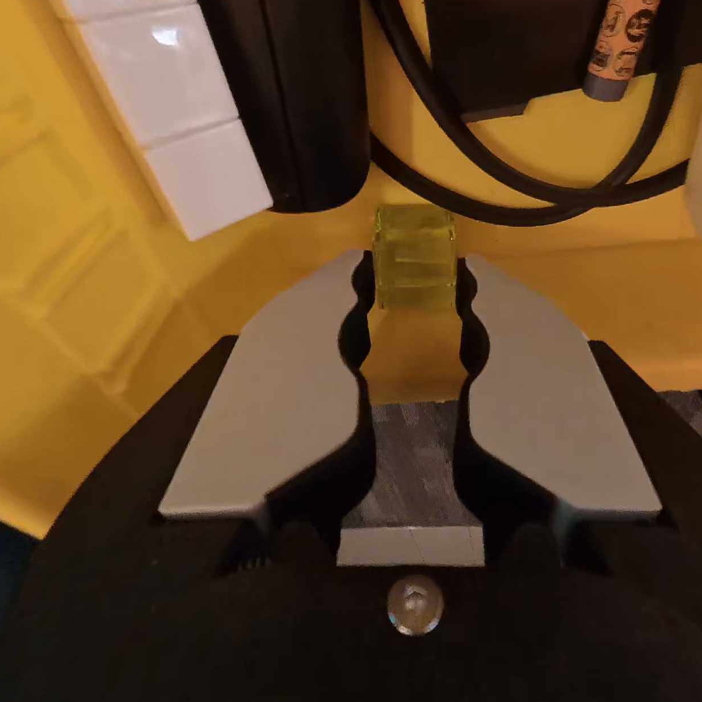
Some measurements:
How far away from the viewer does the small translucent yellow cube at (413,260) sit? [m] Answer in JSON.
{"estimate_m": 0.127}
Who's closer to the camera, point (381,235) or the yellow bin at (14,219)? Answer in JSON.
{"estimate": "yellow bin at (14,219)"}
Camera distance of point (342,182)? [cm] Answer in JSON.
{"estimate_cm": 11.3}
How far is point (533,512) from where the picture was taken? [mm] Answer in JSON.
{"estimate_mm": 66}
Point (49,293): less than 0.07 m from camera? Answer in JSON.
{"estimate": false}
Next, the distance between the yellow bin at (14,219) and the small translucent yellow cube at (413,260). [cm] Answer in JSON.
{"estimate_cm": 8.6}
